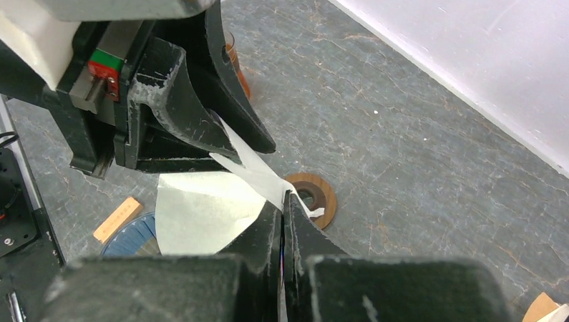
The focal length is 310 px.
Query: What distance is the spot at 515,19 from the camera at?
Result: around 18.3 in
Query: How far is the spot at 328,20 away from the filter @ 199,210?
Result: around 25.6 in
Query: Estimate the real-world distance between the spot at 235,313 and the spot at 414,186.
Result: around 19.9 in
Query: Length of the straight line joining the spot at 515,19 and the spot at 39,152?
Result: around 32.0 in
Query: Which is the more faraway one, the spot at 235,313 or the filter @ 199,210?
Result: the filter @ 199,210
